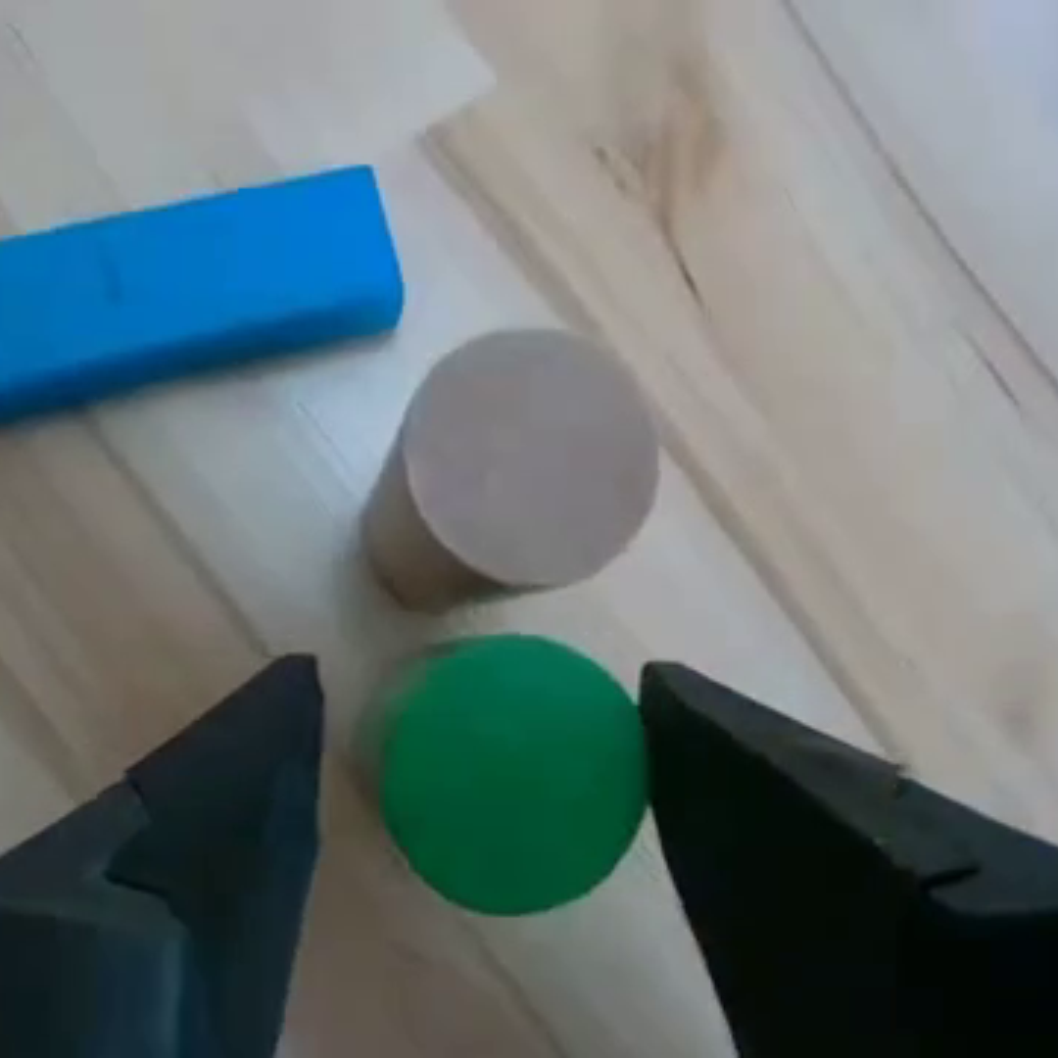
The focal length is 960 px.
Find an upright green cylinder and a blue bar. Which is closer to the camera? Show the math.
Upright green cylinder: at (518, 771), depth ≈ 10.3 cm
Blue bar: at (157, 286), depth ≈ 15.4 cm
Compare the depths: 10.3 < 15.4
Closer: upright green cylinder
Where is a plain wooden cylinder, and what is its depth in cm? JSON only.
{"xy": [521, 465], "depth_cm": 11.0}
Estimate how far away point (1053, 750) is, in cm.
17.0
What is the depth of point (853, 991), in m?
0.065
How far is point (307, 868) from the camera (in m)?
0.098
